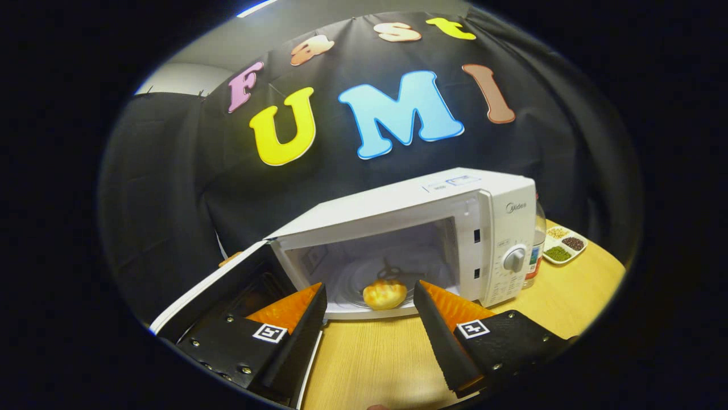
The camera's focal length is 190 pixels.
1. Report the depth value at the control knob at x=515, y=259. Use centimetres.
~18 centimetres
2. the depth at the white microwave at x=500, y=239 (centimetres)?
~18 centimetres
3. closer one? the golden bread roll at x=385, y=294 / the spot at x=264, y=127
the golden bread roll at x=385, y=294
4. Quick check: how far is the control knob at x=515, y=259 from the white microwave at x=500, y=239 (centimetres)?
~5 centimetres
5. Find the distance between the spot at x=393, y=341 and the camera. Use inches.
~9 inches
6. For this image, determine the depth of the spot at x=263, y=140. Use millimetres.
~613 millimetres
